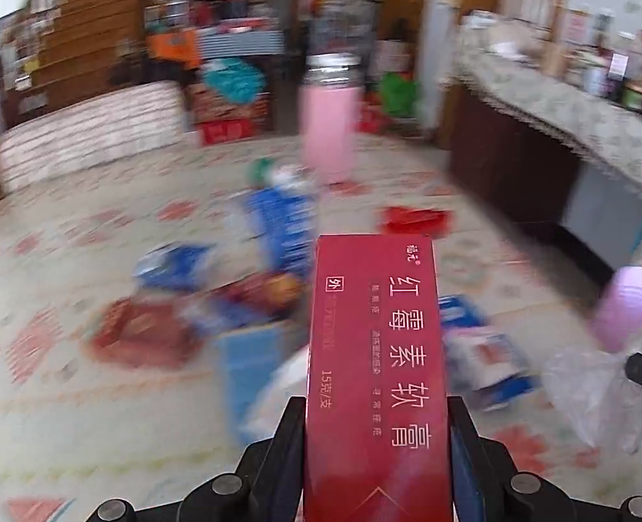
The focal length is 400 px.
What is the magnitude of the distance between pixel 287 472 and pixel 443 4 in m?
3.13

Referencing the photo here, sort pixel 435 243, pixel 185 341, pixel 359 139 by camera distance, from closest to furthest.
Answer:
pixel 185 341 → pixel 435 243 → pixel 359 139

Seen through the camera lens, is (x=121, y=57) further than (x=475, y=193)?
Yes

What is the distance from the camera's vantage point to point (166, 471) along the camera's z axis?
0.24m

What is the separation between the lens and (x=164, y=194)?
566 millimetres

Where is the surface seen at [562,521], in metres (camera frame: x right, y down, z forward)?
(0.044, 0.048, 0.052)

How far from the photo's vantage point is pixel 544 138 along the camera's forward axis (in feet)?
4.66

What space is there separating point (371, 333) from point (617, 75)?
1.35 m

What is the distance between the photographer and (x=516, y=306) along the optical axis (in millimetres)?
371

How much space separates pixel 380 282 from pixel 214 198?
0.47 metres

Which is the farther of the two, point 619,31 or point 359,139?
point 619,31

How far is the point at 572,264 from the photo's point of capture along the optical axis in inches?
66.64

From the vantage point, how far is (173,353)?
0.30m

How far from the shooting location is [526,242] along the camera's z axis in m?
1.82

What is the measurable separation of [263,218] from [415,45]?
353.6cm

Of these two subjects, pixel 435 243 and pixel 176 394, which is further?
pixel 435 243

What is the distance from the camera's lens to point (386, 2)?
329.4 cm

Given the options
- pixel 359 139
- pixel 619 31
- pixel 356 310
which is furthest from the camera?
pixel 619 31

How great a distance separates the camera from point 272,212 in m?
0.35

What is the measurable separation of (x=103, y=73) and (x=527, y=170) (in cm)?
332.9

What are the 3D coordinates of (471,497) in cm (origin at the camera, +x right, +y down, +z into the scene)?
(3.2, 5.1, 7.1)

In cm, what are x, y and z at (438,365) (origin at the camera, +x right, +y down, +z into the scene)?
(3.3, 3.0, 10.7)

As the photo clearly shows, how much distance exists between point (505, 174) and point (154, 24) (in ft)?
8.04
